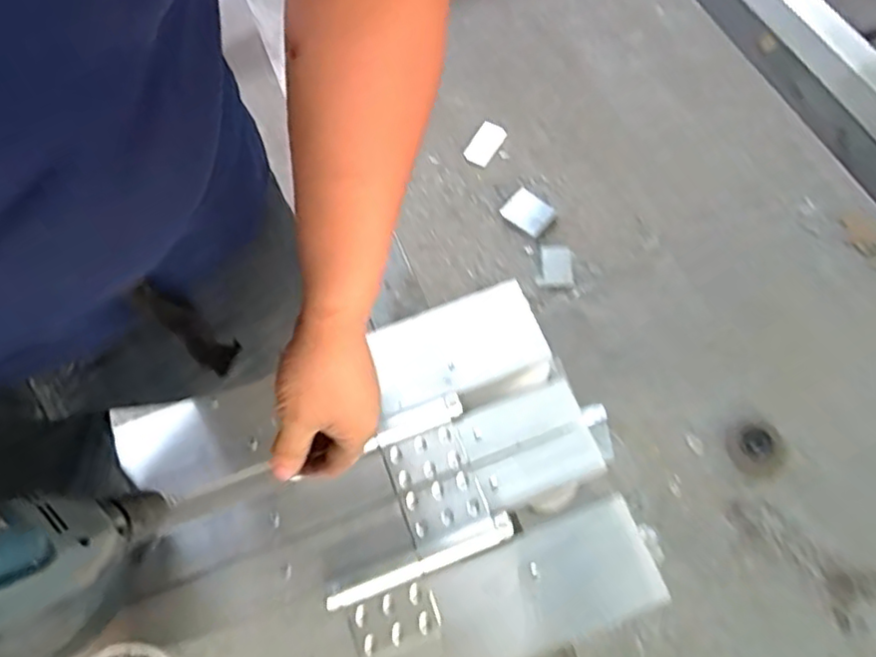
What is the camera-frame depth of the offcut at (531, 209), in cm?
137.5
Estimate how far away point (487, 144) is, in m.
1.440
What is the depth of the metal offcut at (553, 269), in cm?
132.1
